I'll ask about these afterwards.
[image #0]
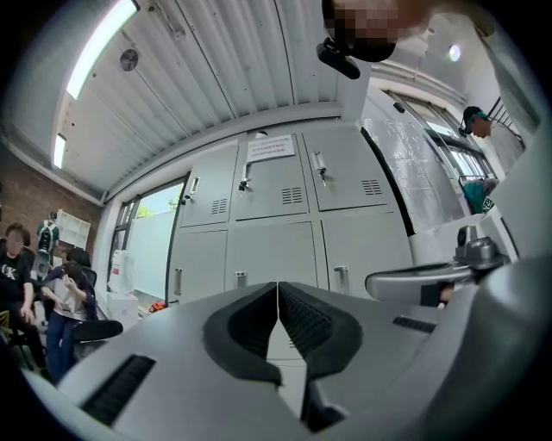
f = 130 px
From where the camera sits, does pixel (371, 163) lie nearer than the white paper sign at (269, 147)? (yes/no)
Yes.
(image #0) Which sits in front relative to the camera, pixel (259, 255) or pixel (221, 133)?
Pixel (259, 255).
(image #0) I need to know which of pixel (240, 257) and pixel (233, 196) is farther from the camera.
Pixel (233, 196).
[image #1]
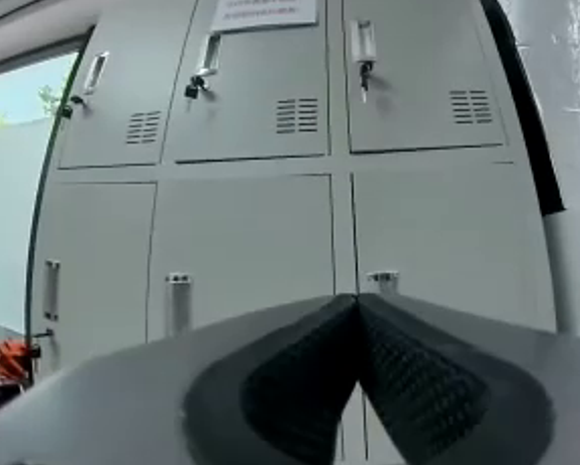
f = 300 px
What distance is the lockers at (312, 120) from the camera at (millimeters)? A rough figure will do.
451 mm.
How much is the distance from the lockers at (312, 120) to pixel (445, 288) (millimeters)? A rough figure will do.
316 mm.
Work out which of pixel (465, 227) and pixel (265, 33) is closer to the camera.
Pixel (465, 227).
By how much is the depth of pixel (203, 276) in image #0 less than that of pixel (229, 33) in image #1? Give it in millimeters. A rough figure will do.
108 mm.
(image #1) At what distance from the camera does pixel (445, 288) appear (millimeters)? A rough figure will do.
386 mm.
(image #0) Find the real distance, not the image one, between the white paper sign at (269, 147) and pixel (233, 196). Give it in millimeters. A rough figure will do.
279 mm.
